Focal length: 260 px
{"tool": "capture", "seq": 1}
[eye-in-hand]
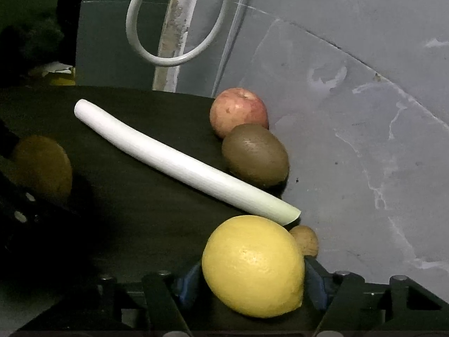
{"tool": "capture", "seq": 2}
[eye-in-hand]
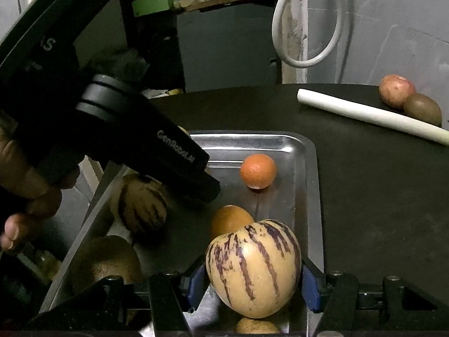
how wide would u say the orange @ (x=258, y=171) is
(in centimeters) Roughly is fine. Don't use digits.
Three centimetres.
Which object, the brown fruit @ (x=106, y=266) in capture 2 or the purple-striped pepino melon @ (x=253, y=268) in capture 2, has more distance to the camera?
The brown fruit.
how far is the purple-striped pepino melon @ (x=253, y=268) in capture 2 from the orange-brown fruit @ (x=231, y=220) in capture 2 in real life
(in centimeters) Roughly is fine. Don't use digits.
Seven centimetres.
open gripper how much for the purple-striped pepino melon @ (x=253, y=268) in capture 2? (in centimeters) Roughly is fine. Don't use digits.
Five centimetres.
